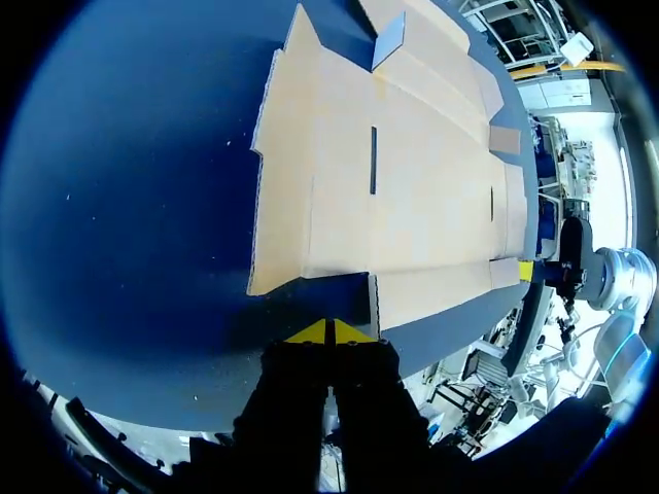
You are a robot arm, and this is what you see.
* **measured depth of point (x=432, y=119):** 0.146 meters.
* **distance from camera to point (x=193, y=277):** 0.085 meters.
* **which farther point (x=203, y=331) or point (x=395, y=336):** Point (x=395, y=336).
* **d_depth(point (x=417, y=268), point (x=305, y=68)):** 0.053 meters.
